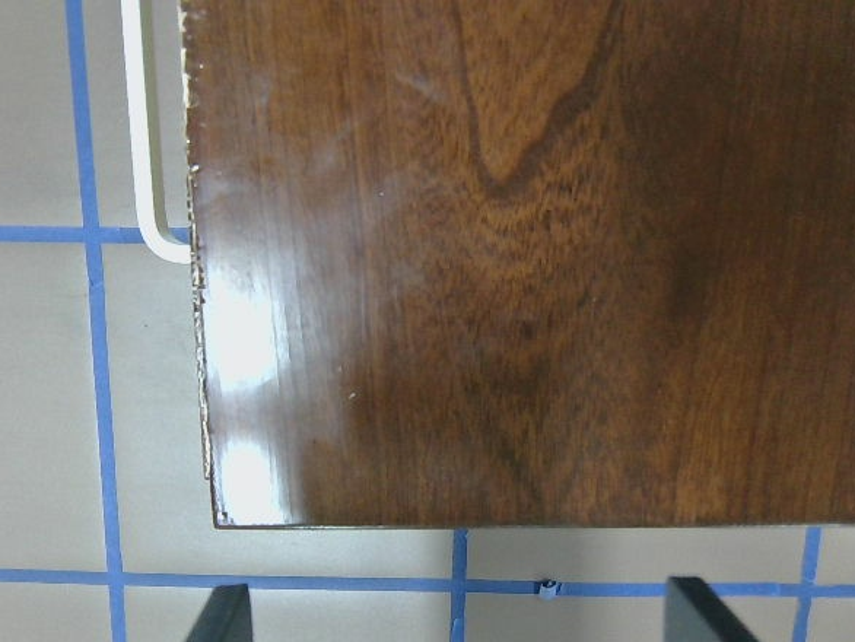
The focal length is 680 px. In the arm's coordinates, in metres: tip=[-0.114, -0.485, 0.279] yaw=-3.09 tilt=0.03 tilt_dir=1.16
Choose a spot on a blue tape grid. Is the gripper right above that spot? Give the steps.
Blue tape grid: at (91, 234)
Spot straight below the gripper: (441, 487)
Offset right in the image ~ -0.213 m
Offset up in the image ~ 0.099 m
Image right, in the arm's axes = (cos(yaw), sin(yaw)) = (cos(-3.09), sin(-3.09)) = (-0.999, -0.052)
Image up, in the arm's axes = (-sin(yaw), cos(yaw)) = (0.052, -0.999)
Move = offset right * image right + offset up * image up = -0.213 * (-0.999, -0.052) + 0.099 * (0.052, -0.999) = (0.218, -0.088) m
Goal = tip + move = (-0.114, -0.485) + (0.218, -0.088) = (0.104, -0.573) m
Distance to move = sqrt(0.218**2 + (-0.088)**2) = 0.235 m
Lined up (within 0.02 m)? 0.235 >= 0.02, so no
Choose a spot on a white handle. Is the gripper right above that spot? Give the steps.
White handle: at (161, 241)
Spot straight below the gripper: (441, 487)
Offset right in the image ~ -0.111 m
Offset up in the image ~ 0.088 m
Image right, in the arm's axes = (cos(yaw), sin(yaw)) = (cos(-3.09), sin(-3.09)) = (-0.999, -0.052)
Image up, in the arm's axes = (-sin(yaw), cos(yaw)) = (0.052, -0.999)
Move = offset right * image right + offset up * image up = -0.111 * (-0.999, -0.052) + 0.088 * (0.052, -0.999) = (0.115, -0.082) m
Goal = tip + move = (-0.114, -0.485) + (0.115, -0.082) = (0.001, -0.567) m
Distance to move = sqrt(0.115**2 + (-0.082)**2) = 0.141 m
Lined up (within 0.02 m)? 0.141 >= 0.02, so no
